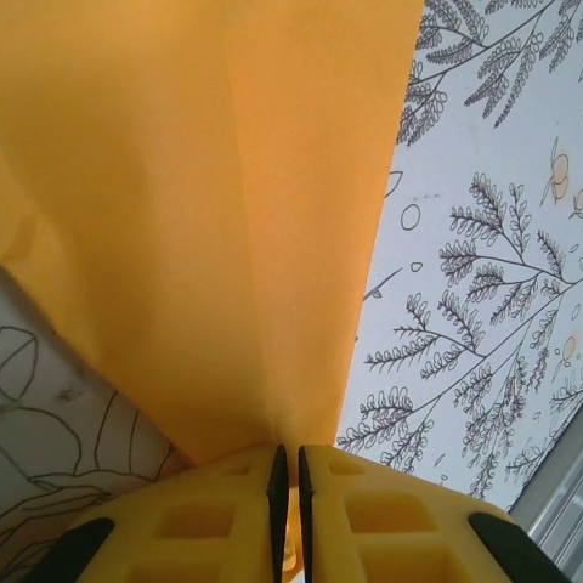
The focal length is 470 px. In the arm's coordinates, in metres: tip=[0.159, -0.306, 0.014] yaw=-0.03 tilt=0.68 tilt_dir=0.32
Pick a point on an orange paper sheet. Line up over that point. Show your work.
Orange paper sheet: at (170, 164)
Going straight down, the gripper lands at: (286, 462)
Error right in the picture ~ -0.021 m
Error up in the picture ~ 0.057 m
Picture right, in the arm's axes = (cos(yaw), sin(yaw)) = (cos(-0.03), sin(-0.03)) = (1.000, -0.030)
Picture up, in the arm's axes = (-sin(yaw), cos(yaw)) = (0.030, 1.000)
Move = error right * picture right + error up * picture up = -0.021 * (1.000, -0.030) + 0.057 * (0.030, 1.000) = (-0.019, 0.058) m
Goal = tip + move = (0.159, -0.306) + (-0.019, 0.058) = (0.140, -0.248) m
Length of the move = sqrt((-0.019)**2 + 0.058**2) = 0.061 m
Lined up to begin with (within 0.02 m)? 0.061 >= 0.02, so no
